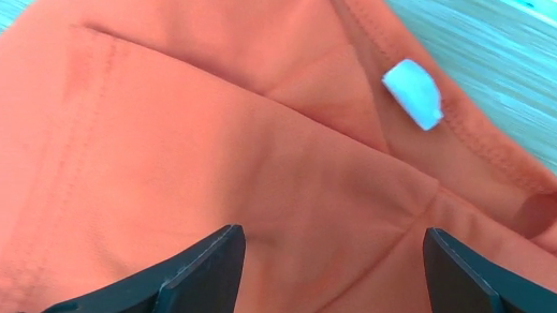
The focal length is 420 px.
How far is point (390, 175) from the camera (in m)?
0.153
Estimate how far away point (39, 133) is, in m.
0.160
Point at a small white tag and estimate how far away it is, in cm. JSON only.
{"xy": [414, 89], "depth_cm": 15.2}
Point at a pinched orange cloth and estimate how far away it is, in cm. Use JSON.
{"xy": [190, 89], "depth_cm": 15.4}
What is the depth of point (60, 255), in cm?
16.1
